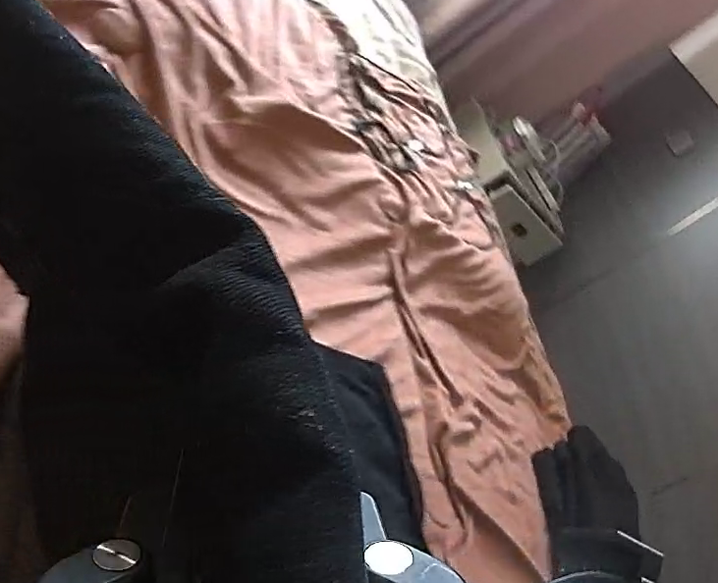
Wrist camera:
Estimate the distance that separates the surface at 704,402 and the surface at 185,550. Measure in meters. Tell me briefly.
The surface at 704,402 and the surface at 185,550 sit about 1.72 m from each other.

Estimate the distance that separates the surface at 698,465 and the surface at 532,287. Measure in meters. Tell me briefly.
The surface at 698,465 and the surface at 532,287 sit about 0.84 m from each other.

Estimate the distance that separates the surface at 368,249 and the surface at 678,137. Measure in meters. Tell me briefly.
The surface at 368,249 and the surface at 678,137 sit about 1.63 m from each other.

